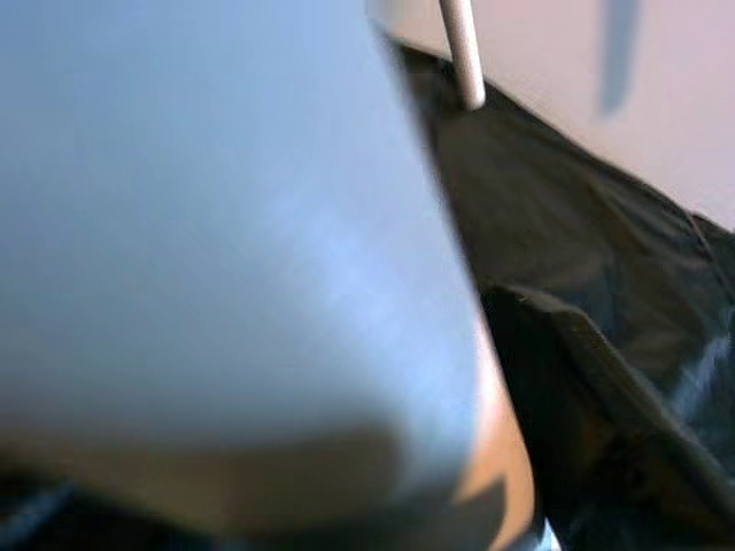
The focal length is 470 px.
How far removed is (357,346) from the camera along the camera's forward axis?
0.056 metres

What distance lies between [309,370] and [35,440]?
31mm

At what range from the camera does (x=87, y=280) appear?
4.6 centimetres

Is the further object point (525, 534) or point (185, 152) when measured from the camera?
point (525, 534)

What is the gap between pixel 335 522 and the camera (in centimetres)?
6.7

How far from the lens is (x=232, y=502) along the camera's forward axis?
6.3cm

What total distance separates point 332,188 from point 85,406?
0.036 meters

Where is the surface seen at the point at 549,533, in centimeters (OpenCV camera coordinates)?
(2.6, 3.8, 6.8)

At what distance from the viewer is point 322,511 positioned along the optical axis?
6.6cm

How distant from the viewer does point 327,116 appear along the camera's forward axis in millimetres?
49

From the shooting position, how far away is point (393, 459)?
0.206ft

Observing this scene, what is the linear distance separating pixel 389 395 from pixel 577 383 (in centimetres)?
2.6

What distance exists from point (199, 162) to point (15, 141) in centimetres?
1.7

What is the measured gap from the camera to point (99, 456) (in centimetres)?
5.5

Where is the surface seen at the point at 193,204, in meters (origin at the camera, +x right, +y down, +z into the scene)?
(-0.018, -0.007, 0.046)

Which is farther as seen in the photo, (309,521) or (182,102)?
(309,521)

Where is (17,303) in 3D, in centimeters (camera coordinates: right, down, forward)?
(-3.6, 0.3, 4.6)

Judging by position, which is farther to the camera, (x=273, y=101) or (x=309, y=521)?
(x=309, y=521)

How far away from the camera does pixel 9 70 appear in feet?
0.137

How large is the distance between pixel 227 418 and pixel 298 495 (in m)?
0.017
